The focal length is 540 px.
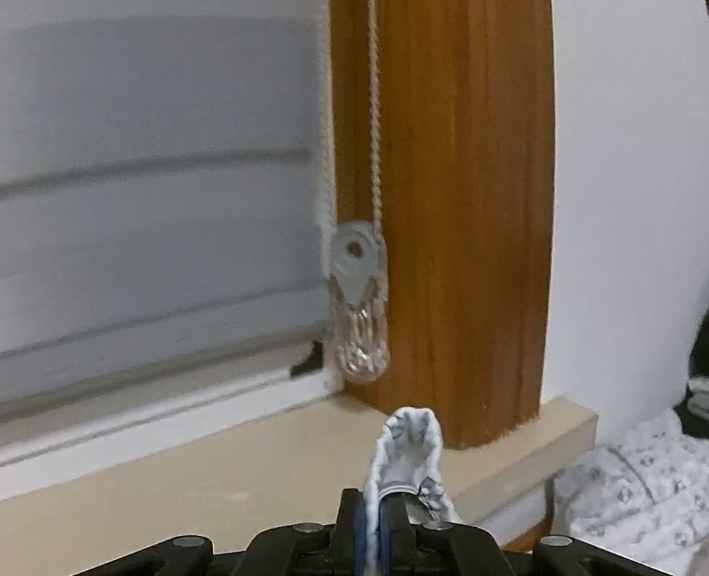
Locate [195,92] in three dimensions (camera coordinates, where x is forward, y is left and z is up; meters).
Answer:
(0.265, 0.083, 0.104)

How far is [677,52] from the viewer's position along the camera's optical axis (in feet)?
1.36

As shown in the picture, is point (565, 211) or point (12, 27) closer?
point (12, 27)

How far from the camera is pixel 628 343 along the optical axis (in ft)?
1.39

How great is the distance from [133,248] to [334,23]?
169 mm

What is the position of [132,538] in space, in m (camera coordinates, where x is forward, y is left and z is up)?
(0.218, 0.105, -0.112)

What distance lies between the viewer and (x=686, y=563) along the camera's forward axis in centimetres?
30.4

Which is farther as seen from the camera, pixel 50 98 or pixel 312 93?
pixel 312 93

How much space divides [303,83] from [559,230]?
183mm

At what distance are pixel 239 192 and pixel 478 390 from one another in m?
0.17

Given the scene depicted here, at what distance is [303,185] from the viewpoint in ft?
1.02

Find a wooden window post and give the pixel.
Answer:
(463, 163)

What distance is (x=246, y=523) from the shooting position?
233 mm

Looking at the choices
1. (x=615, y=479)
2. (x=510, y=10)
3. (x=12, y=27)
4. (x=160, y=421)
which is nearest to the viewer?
(x=12, y=27)

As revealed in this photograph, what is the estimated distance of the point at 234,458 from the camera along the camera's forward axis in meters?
0.29

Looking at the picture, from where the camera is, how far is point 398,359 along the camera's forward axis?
0.32m

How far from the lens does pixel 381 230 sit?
11.77 inches

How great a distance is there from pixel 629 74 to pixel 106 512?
0.46 m
